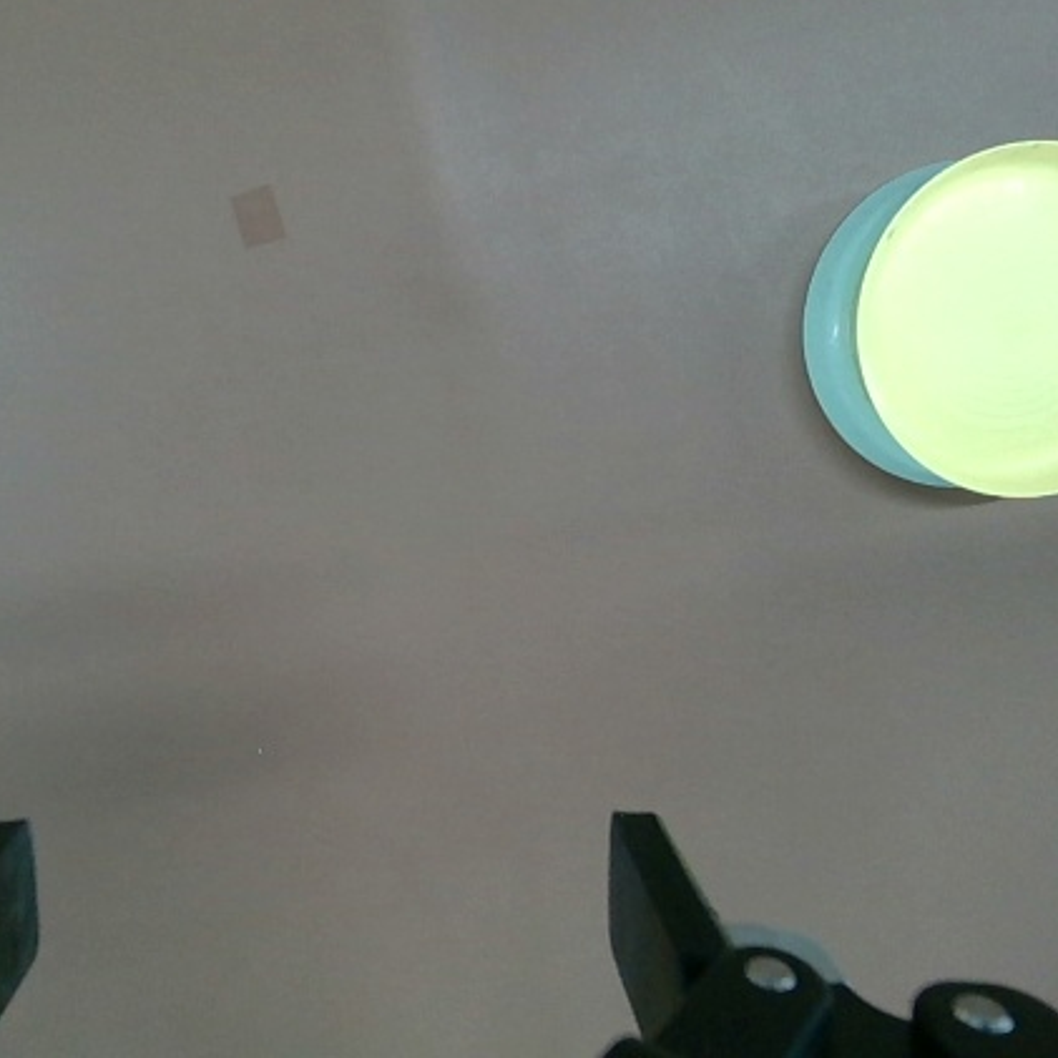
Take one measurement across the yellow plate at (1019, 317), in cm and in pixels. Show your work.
Real size ≈ 18.3 cm
Edges: (1020, 144), (1020, 496)
Size in pixels = 496 − 144 = 352 px
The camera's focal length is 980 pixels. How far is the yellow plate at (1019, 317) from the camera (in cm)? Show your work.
Distance = focal length × real size ÷ size in pixels = 980 × 18.3 ÷ 352 = 50.9 cm
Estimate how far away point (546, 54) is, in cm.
52.5
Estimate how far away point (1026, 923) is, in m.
0.575
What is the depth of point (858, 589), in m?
0.556
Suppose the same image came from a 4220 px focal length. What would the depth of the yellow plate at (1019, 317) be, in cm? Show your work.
Distance = focal length × real size ÷ size in pixels = 4220 × 18.3 ÷ 352 = 219.4 cm
